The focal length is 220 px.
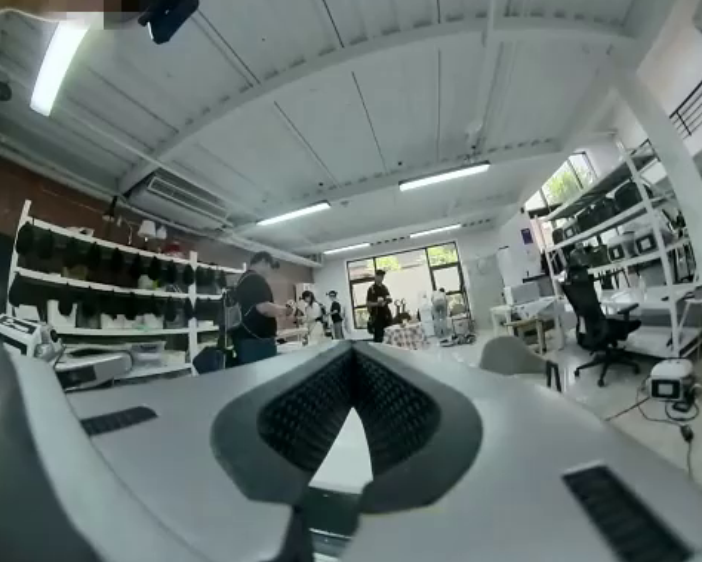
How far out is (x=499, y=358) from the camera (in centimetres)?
139.9

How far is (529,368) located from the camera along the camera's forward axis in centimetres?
126.7

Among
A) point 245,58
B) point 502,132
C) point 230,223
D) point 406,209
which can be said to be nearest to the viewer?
point 245,58

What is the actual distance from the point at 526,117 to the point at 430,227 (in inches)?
121.44

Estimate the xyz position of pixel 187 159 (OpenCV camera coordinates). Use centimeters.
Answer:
(-198.9, -135.9, 206.6)

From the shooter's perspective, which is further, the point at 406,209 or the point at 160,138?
the point at 406,209

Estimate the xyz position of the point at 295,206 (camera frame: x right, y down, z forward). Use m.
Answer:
(-0.916, -1.186, 3.443)

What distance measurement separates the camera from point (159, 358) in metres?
2.154

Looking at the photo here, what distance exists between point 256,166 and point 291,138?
698mm

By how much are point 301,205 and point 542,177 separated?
14.688ft

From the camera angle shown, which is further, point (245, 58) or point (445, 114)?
point (445, 114)

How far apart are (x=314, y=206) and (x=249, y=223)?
1461 mm

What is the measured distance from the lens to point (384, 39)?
0.984 metres

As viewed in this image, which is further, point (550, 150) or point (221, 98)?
point (550, 150)

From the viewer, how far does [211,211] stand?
288.8 cm

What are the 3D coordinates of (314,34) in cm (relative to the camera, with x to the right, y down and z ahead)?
(-27.0, -166.9, 96.6)

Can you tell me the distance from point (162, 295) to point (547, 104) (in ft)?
16.645

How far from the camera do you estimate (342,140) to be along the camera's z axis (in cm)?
218.9

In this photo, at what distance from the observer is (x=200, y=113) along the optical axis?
148.7 cm

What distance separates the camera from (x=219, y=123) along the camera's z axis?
146.9 cm

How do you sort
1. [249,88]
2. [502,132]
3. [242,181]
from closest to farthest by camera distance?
1. [249,88]
2. [502,132]
3. [242,181]

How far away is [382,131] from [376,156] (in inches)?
18.42

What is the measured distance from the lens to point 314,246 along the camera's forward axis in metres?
5.014
